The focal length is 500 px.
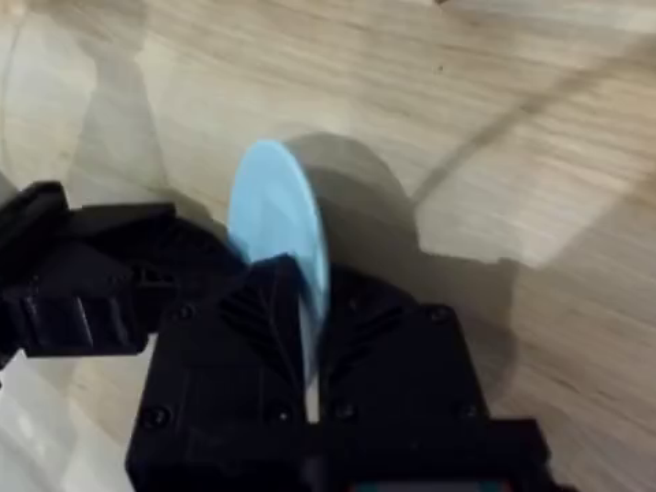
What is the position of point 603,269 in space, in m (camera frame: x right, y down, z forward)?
(0.098, 0.008, 0.183)

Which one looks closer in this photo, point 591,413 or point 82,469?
point 591,413

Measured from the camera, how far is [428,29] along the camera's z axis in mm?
200

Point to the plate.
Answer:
(279, 234)

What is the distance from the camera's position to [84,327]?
0.20m

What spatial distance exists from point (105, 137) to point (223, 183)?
102 mm

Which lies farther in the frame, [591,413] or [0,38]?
[0,38]

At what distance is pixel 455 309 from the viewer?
213 millimetres

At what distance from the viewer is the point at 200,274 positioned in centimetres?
23.0

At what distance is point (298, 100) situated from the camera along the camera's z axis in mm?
236

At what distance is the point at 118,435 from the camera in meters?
0.36

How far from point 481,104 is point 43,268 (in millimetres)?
196

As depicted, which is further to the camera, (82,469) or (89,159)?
(82,469)

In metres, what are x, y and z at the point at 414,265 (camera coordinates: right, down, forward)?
(0.037, 0.009, 0.219)

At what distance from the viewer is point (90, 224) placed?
9.75 inches

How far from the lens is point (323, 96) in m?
0.23

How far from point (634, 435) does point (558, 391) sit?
28mm
